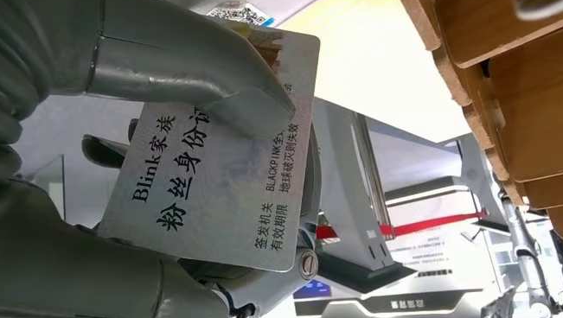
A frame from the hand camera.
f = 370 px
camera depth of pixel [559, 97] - 14.4 cm
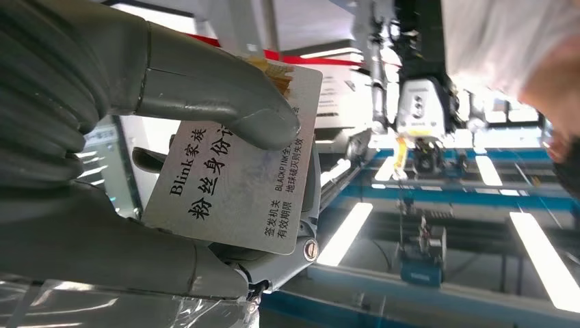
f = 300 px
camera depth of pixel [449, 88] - 181.9 cm
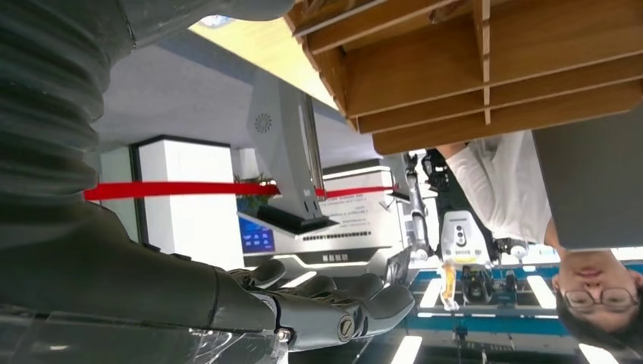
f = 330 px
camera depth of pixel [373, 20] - 18.9 cm
